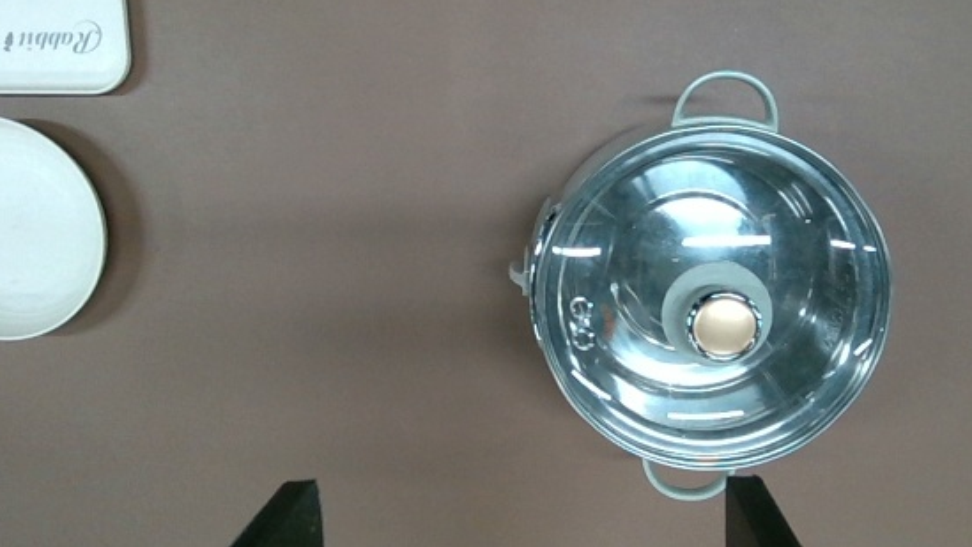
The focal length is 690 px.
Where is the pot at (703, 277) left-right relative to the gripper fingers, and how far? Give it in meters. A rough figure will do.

Right by 0.10m.

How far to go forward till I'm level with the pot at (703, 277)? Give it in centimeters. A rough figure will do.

Approx. 28cm.

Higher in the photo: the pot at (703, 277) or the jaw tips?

The pot at (703, 277).

